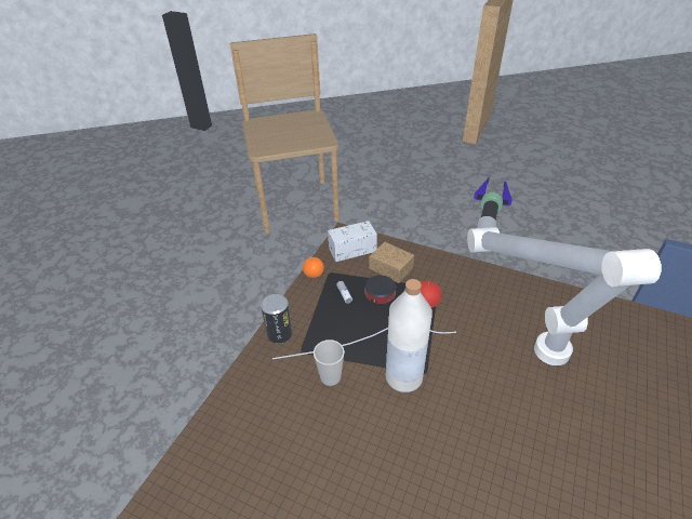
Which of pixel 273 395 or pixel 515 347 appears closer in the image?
pixel 273 395

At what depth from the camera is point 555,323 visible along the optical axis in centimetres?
110.6

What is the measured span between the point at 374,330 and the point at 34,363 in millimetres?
1569

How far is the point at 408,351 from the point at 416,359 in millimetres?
38

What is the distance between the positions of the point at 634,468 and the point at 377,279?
719 mm

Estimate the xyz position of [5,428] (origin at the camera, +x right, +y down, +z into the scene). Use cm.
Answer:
(-125.3, 62.4, 180.7)

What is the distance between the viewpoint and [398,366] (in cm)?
107.6

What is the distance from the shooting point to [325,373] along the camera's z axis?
1.113 meters

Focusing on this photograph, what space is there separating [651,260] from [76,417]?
1919mm

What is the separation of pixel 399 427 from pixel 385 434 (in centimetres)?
3.5

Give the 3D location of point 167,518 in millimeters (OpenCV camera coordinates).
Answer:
(-345, 499, 945)

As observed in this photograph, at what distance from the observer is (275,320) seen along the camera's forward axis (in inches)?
46.60

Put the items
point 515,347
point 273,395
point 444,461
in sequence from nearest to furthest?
point 444,461, point 273,395, point 515,347

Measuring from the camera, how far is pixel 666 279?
6.249ft

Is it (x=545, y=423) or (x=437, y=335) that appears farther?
(x=437, y=335)

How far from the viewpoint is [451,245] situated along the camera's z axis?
2503 mm

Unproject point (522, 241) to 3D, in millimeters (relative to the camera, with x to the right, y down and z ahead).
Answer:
(406, -41, 1127)

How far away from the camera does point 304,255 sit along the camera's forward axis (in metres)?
2.473

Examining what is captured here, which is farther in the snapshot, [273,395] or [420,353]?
[273,395]

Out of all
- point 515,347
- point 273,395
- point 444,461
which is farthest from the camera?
point 515,347

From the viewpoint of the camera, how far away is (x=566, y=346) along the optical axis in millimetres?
1171

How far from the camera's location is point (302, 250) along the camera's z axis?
250.4cm

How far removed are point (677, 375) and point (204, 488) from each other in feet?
3.588
